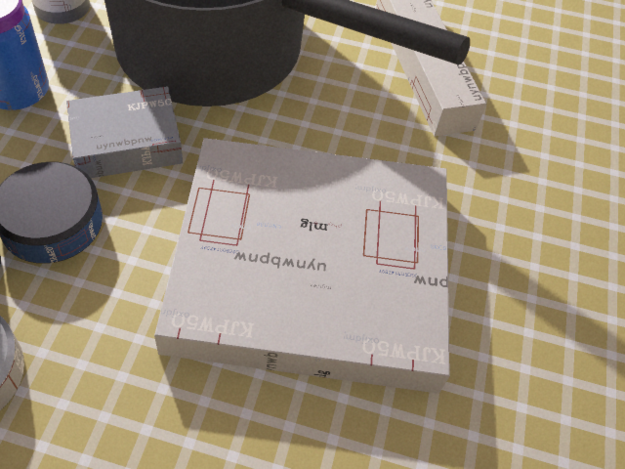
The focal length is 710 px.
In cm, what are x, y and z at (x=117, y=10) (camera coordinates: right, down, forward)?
(-17.4, -20.0, 62.4)

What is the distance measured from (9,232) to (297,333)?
239 mm

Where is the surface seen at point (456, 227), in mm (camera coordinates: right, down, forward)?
(125, -6, 626)

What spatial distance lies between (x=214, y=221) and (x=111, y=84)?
8.63 inches

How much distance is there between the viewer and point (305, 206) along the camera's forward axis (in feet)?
1.911

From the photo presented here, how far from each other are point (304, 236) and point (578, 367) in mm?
234

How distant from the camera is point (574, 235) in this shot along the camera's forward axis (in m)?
0.631

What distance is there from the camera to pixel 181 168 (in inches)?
25.04

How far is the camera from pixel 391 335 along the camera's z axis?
0.522 metres

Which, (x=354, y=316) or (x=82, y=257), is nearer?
(x=354, y=316)

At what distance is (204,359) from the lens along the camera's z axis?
0.529m

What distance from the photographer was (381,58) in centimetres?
74.2

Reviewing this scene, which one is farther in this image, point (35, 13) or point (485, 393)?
point (35, 13)

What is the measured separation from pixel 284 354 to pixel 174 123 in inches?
9.55

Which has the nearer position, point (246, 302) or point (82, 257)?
point (246, 302)

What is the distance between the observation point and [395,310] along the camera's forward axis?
1.754 ft

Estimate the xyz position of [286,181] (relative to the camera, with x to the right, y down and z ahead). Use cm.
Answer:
(-2.2, -4.5, 59.6)

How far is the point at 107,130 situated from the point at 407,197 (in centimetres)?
26.7

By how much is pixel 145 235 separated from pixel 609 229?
0.405 meters

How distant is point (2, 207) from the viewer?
1.814ft

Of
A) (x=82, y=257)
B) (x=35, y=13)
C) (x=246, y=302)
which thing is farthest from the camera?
(x=35, y=13)

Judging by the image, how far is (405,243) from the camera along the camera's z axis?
0.570 meters

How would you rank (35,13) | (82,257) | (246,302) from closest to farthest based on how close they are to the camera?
(246,302) → (82,257) → (35,13)
